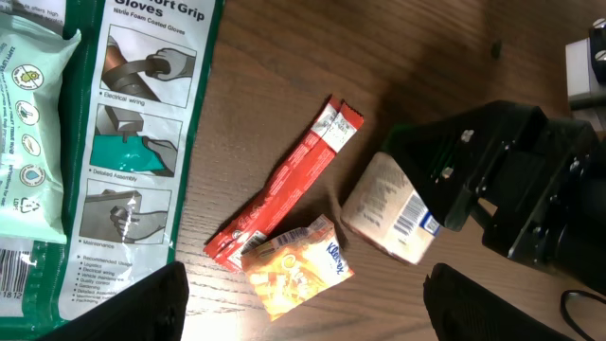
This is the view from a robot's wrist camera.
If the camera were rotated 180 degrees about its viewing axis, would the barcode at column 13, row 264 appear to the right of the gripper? yes
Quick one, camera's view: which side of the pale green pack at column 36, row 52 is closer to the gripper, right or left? right
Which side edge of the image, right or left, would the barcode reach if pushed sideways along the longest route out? right
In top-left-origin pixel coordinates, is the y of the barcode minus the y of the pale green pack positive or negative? positive
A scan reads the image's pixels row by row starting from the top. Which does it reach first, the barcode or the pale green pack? the pale green pack
